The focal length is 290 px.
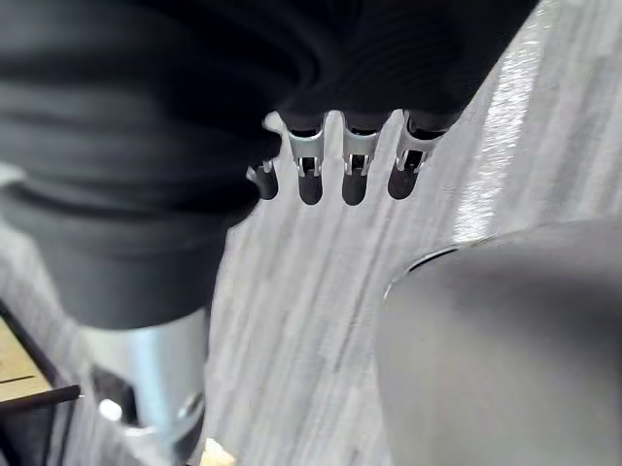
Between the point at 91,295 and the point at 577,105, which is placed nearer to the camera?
the point at 91,295

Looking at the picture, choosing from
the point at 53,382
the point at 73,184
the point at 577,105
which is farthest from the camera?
the point at 53,382

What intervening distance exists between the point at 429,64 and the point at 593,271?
0.418 feet

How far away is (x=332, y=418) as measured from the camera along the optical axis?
0.62 m

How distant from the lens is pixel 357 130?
12.9cm

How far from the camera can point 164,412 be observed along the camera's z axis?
9.9cm

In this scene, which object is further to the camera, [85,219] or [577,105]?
[577,105]

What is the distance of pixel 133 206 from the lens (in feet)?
0.20

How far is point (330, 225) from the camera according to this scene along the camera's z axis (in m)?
0.66

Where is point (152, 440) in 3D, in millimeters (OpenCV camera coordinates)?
(-54, 70, 104)

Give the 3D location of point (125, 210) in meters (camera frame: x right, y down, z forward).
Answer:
(-0.037, -0.007, 0.061)

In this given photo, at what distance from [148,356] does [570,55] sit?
2.347 feet

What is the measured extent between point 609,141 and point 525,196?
0.14 metres

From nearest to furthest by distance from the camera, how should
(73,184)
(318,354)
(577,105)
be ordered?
(73,184)
(577,105)
(318,354)

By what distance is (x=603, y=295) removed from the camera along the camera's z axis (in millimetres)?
116

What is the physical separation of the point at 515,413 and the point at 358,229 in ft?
1.69

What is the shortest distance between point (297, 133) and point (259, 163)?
0.232ft

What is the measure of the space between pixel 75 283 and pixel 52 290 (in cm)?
126.0

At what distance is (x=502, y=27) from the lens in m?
0.06

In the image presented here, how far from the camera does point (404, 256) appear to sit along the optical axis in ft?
1.91

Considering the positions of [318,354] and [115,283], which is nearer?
[115,283]

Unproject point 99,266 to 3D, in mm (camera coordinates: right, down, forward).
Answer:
(-44, 5, 64)

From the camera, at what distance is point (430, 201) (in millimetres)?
566
